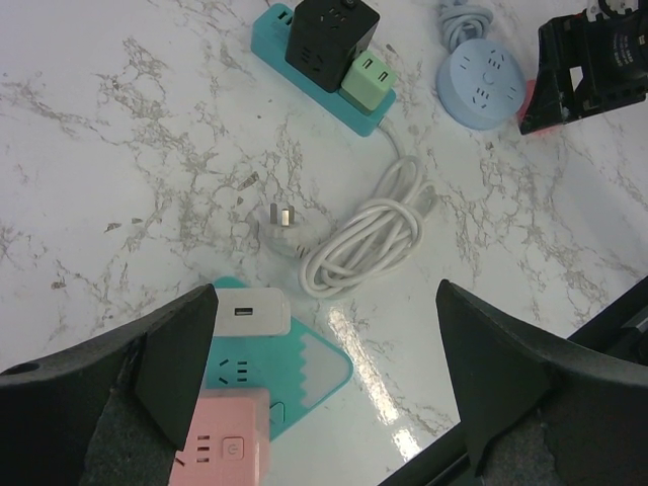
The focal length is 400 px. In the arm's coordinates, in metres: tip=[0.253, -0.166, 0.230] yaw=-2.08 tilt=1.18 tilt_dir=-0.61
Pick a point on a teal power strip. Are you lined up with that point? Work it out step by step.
Teal power strip: pixel (270, 30)
Going straight down, the gripper lands at: (286, 325)
Offset right in the picture ≈ -0.018 m
Offset up in the picture ≈ 0.292 m
Picture right, in the arm's axes = (cos(yaw), sin(yaw)) = (cos(-2.08), sin(-2.08)) = (-0.487, -0.873)
Picture up, in the arm's axes = (-sin(yaw), cos(yaw)) = (0.873, -0.487)
Move = offset right * picture right + offset up * picture up = -0.018 * (-0.487, -0.873) + 0.292 * (0.873, -0.487) = (0.264, -0.126) m
Target = tip + move = (0.253, -0.166) + (0.264, -0.126) = (0.517, -0.292) m
Distance to move = sqrt(0.264^2 + (-0.126)^2) = 0.293 m
Lined up (within 0.02 m)? 0.293 >= 0.02, so no
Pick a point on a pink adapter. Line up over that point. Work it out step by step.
Pink adapter: pixel (226, 453)
Going straight down, the gripper lands at: (286, 325)
Offset right in the picture ≈ -0.035 m
Offset up in the picture ≈ -0.077 m
Picture right, in the arm's axes = (cos(yaw), sin(yaw)) = (cos(-2.08), sin(-2.08)) = (-0.487, -0.873)
Picture up, in the arm's axes = (-sin(yaw), cos(yaw)) = (0.873, -0.487)
Move = offset right * picture right + offset up * picture up = -0.035 * (-0.487, -0.873) + (-0.077) * (0.873, -0.487) = (-0.050, 0.068) m
Target = tip + move = (0.253, -0.166) + (-0.050, 0.068) = (0.203, -0.098) m
Distance to move = sqrt((-0.050)^2 + 0.068^2) = 0.084 m
Already lined up (within 0.02 m)? 0.084 >= 0.02, so no
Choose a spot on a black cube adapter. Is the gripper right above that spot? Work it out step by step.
Black cube adapter: pixel (331, 30)
Going straight down, the gripper lands at: (286, 325)
Offset right in the picture ≈ 0.031 m
Offset up in the picture ≈ 0.246 m
Picture right, in the arm's axes = (cos(yaw), sin(yaw)) = (cos(-2.08), sin(-2.08)) = (-0.487, -0.873)
Picture up, in the arm's axes = (-sin(yaw), cos(yaw)) = (0.873, -0.487)
Move = offset right * picture right + offset up * picture up = 0.031 * (-0.487, -0.873) + 0.246 * (0.873, -0.487) = (0.200, -0.147) m
Target = tip + move = (0.253, -0.166) + (0.200, -0.147) = (0.453, -0.313) m
Distance to move = sqrt(0.200^2 + (-0.147)^2) = 0.248 m
Lined up (within 0.02 m)? 0.248 >= 0.02, so no
